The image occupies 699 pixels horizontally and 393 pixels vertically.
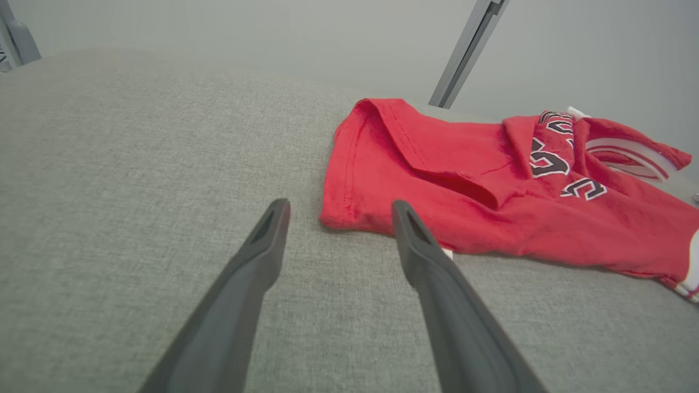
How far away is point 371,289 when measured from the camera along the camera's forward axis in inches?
5.60

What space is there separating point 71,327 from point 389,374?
132 millimetres

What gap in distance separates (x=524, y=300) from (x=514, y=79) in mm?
652

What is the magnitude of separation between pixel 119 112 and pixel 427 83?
1.971 ft

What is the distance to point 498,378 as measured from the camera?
0.049m

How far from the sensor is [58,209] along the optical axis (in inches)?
5.37

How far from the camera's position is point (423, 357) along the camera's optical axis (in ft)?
0.410

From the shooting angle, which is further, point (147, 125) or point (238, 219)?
point (147, 125)

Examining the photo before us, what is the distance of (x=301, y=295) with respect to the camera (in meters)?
0.132

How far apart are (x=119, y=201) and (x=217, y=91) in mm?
152

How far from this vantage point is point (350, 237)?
162 millimetres

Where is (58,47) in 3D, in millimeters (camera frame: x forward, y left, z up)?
(581, 672, 327)

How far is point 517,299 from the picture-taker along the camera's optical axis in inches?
6.21

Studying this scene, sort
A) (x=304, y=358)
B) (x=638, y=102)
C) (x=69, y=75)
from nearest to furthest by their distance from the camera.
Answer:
(x=304, y=358), (x=69, y=75), (x=638, y=102)

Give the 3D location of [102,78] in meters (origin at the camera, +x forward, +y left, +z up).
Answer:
(0.243, 0.232, 0.103)

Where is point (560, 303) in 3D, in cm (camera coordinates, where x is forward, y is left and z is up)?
(16.2, -13.0, -7.1)

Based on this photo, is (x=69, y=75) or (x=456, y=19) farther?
(x=456, y=19)

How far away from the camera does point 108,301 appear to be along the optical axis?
4.40 inches

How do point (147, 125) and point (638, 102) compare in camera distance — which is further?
point (638, 102)

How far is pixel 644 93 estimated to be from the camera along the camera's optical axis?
2.101 ft

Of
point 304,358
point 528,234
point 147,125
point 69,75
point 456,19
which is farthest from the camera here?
point 456,19

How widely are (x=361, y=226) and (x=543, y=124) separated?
0.887 feet

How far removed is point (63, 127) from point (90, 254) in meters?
0.125
